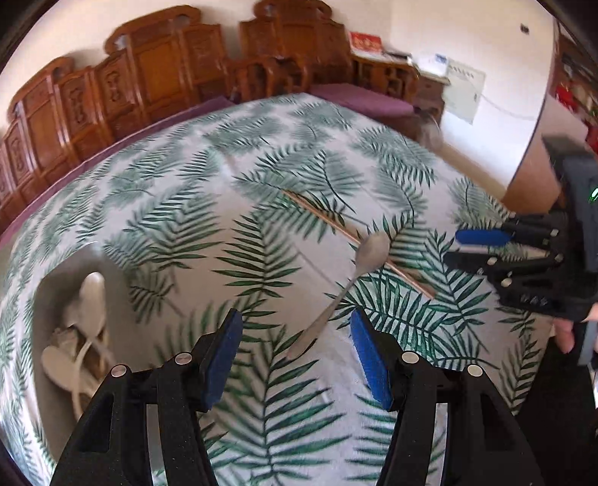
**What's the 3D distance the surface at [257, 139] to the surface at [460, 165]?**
approx. 64.8 in

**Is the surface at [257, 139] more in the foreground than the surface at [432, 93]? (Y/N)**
Y

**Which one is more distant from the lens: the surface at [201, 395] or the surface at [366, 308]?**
the surface at [366, 308]

